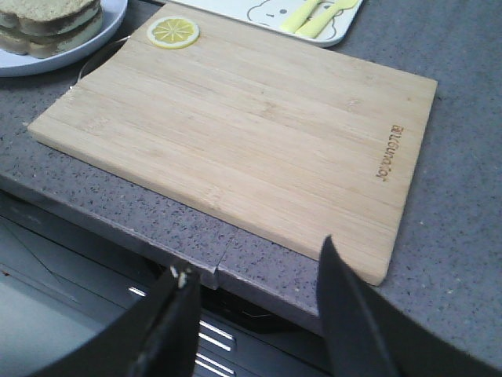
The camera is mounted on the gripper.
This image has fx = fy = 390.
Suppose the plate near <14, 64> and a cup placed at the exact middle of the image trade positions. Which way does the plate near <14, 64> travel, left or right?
right
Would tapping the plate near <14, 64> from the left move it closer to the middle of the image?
yes
